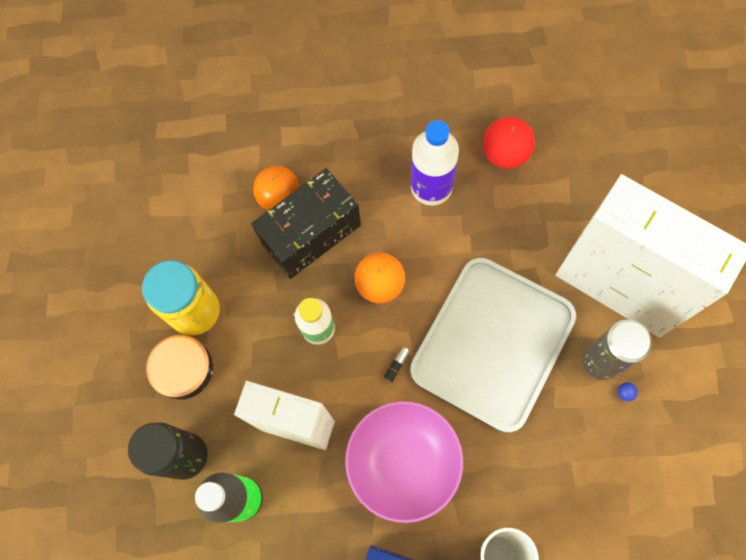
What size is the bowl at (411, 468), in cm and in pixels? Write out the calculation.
Physical span: about 15.0 cm
Endpoints: (362, 419), (446, 503)
Span in pixels = sqrt((446 - 362)^2 + (503 - 419)^2) = 119 px
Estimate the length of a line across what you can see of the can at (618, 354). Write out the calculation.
Physical span: about 5.2 cm
Endpoints: (605, 332), (627, 368)
Span in pixels = sqrt((627 - 605)^2 + (368 - 332)^2) = 42 px
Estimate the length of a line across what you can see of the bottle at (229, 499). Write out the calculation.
Physical span: about 5.3 cm
Endpoints: (229, 473), (229, 521)
Span in pixels = 521 - 473 = 48 px
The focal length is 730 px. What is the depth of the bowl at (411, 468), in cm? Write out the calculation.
Depth = focal length * physical span / span in pixels = 730 * 15.0 / 119 = 92.0 cm
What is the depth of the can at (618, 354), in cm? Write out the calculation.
Depth = focal length * physical span / span in pixels = 730 * 5.2 / 42 = 90.4 cm
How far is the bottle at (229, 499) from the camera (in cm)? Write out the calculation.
Depth = focal length * physical span / span in pixels = 730 * 5.3 / 48 = 80.6 cm
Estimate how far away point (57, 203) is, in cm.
110.6
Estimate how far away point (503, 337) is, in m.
1.019
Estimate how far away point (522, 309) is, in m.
1.030
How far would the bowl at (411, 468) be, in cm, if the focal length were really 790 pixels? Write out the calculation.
Depth = focal length * physical span / span in pixels = 790 * 15.0 / 119 = 99.6 cm
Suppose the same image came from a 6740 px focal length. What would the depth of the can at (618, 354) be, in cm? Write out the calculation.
Depth = focal length * physical span / span in pixels = 6740 * 5.2 / 42 = 834.5 cm
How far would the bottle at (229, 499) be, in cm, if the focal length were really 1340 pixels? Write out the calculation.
Depth = focal length * physical span / span in pixels = 1340 * 5.3 / 48 = 148.0 cm
